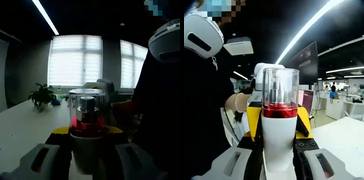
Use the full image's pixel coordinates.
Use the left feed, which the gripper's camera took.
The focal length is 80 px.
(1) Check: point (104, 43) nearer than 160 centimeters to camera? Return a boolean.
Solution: False
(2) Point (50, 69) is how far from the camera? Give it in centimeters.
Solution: 233.2 centimeters, roughly.
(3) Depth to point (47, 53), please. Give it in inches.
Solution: About 87.2 inches from the camera.
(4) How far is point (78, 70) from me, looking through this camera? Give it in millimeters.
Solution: Depth: 2423 millimeters.
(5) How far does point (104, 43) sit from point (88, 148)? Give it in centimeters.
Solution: Somewhere around 280.6 centimeters.
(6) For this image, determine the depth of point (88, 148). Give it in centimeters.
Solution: The camera is 7.2 centimeters from point (88, 148).
